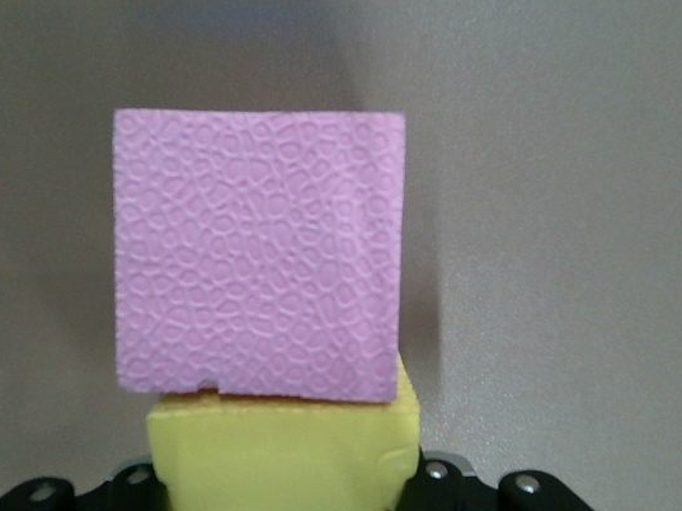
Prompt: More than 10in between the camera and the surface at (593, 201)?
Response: nope

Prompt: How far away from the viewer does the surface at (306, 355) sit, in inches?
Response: around 4.1in

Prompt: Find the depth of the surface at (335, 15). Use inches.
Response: around 6.0in

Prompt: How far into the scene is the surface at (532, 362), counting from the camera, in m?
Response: around 0.165m

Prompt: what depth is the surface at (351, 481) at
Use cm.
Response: around 11.0cm

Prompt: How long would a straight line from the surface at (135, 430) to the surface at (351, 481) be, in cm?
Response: around 9.3cm

